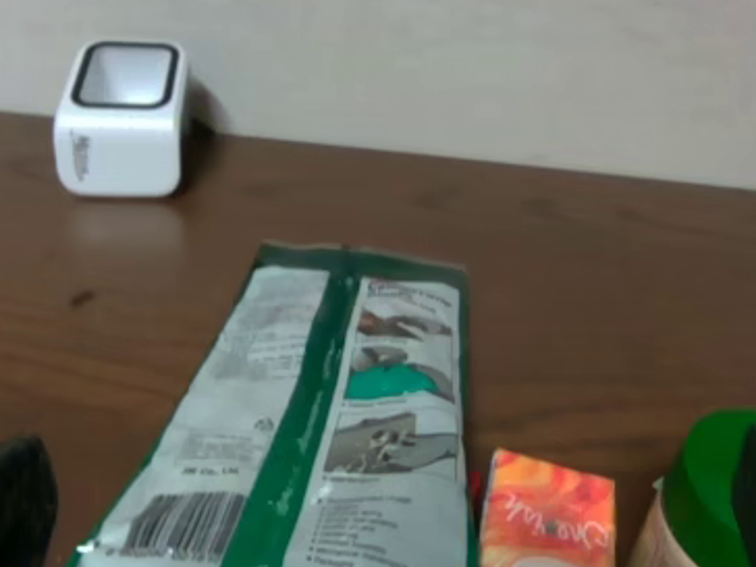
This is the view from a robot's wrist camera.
Q: Lining up with the barcode at 183,528 — what's the left/right and up/down move for the gripper? Roughly is fine.
A: Left by 69 mm, down by 114 mm
Q: Lateral offset, tool tip to the package at 289,518? Roughly is fine.
A: Left by 33 mm
Q: If the end effector travels 50 mm straight along where it's pointed, does it stop short of the package at 289,518?
A: Yes
